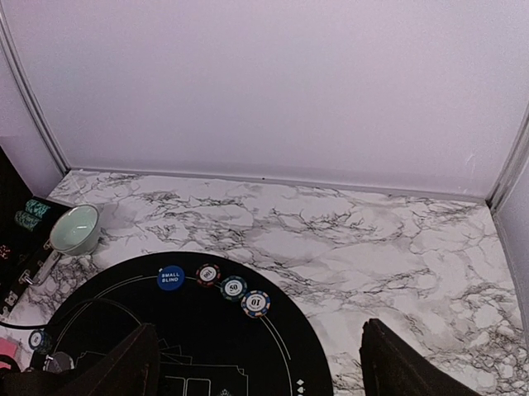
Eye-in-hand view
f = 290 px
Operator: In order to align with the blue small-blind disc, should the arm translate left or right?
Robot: left
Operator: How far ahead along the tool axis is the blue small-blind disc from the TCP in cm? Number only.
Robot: 28.1
